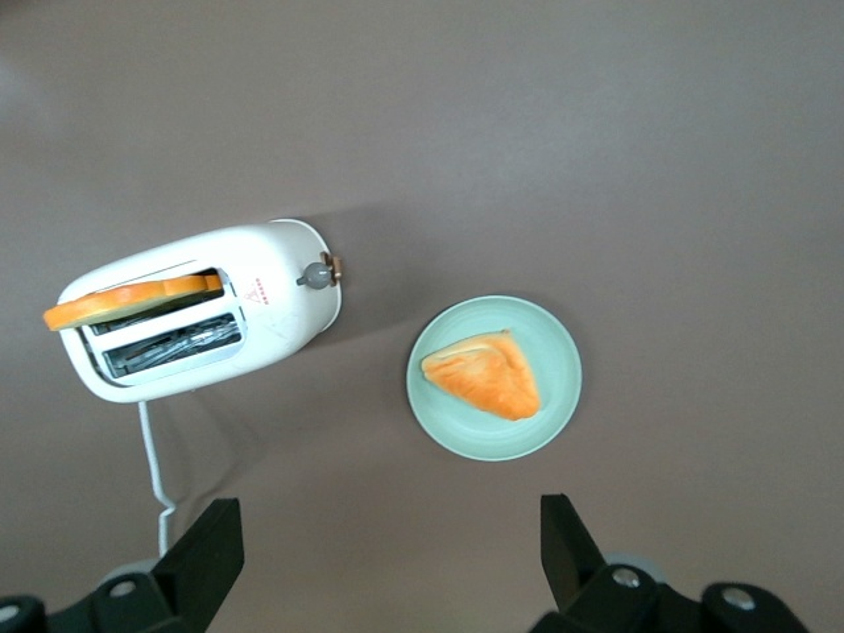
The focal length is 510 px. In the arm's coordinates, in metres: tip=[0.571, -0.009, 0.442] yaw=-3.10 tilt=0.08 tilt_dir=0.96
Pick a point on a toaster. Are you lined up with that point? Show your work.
Toaster: pixel (271, 297)
Spot straight below the gripper: (439, 290)
Gap right in the picture ≈ -0.139 m
Gap up in the picture ≈ 0.019 m
Picture right, in the arm's axes = (cos(yaw), sin(yaw)) = (cos(-3.10), sin(-3.10)) = (-0.999, -0.042)
Picture up, in the arm's axes = (-sin(yaw), cos(yaw)) = (0.042, -0.999)
Move = gap right × picture right + gap up × picture up = -0.139 × (-0.999, -0.042) + 0.019 × (0.042, -0.999) = (0.140, -0.013) m
New position = tip + move = (0.571, -0.009) + (0.140, -0.013) = (0.711, -0.022) m
Length of the move = √(0.140² + (-0.013)²) = 0.141 m
Lined up (within 0.02 m)? 0.141 ≥ 0.02, so no
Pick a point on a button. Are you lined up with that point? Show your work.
Button: pixel (314, 276)
Spot straight below the gripper: (439, 290)
Gap right in the picture ≈ -0.105 m
Gap up in the picture ≈ 0.034 m
Picture right, in the arm's axes = (cos(yaw), sin(yaw)) = (cos(-3.10), sin(-3.10)) = (-0.999, -0.042)
Picture up, in the arm's axes = (-sin(yaw), cos(yaw)) = (0.042, -0.999)
Move = gap right × picture right + gap up × picture up = -0.105 × (-0.999, -0.042) + 0.034 × (0.042, -0.999) = (0.106, -0.030) m
New position = tip + move = (0.571, -0.009) + (0.106, -0.030) = (0.677, -0.039) m
Length of the move = √(0.106² + (-0.030)²) = 0.110 m
Lined up (within 0.02 m)? 0.110 ≥ 0.02, so no
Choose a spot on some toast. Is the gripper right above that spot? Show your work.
Toast: pixel (133, 301)
Spot straight below the gripper: (439, 290)
Gap right in the picture ≈ -0.217 m
Gap up in the picture ≈ 0.028 m (measured parallel to the ground, though from here the point appears below the landing spot)
Picture right, in the arm's axes = (cos(yaw), sin(yaw)) = (cos(-3.10), sin(-3.10)) = (-0.999, -0.042)
Picture up, in the arm's axes = (-sin(yaw), cos(yaw)) = (0.042, -0.999)
Move = gap right × picture right + gap up × picture up = -0.217 × (-0.999, -0.042) + 0.028 × (0.042, -0.999) = (0.218, -0.019) m
New position = tip + move = (0.571, -0.009) + (0.218, -0.019) = (0.789, -0.028) m
Length of the move = √(0.218² + (-0.019)²) = 0.219 m
Lined up (within 0.02 m)? 0.219 ≥ 0.02, so no
